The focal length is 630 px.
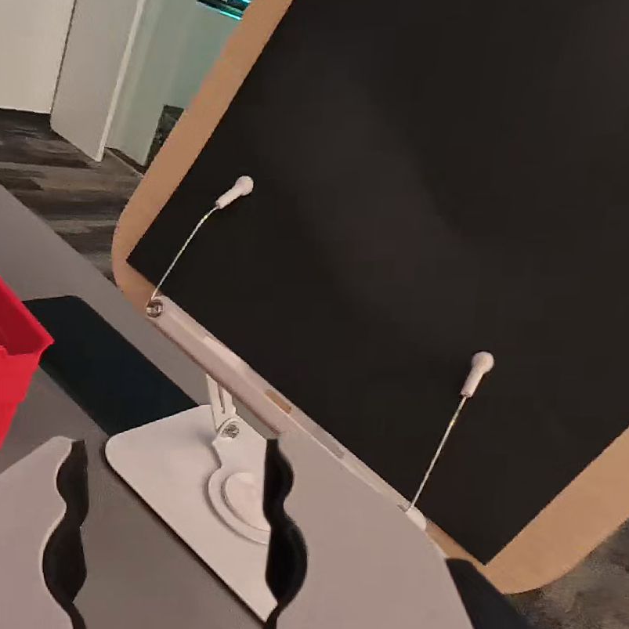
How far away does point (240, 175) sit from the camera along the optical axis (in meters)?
0.414

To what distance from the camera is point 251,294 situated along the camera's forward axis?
0.393m

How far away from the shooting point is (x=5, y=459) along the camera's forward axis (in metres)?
0.404

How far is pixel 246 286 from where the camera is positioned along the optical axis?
0.395 m

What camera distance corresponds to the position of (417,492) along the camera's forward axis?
1.092 ft

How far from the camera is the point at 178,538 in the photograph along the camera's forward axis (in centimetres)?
42.2
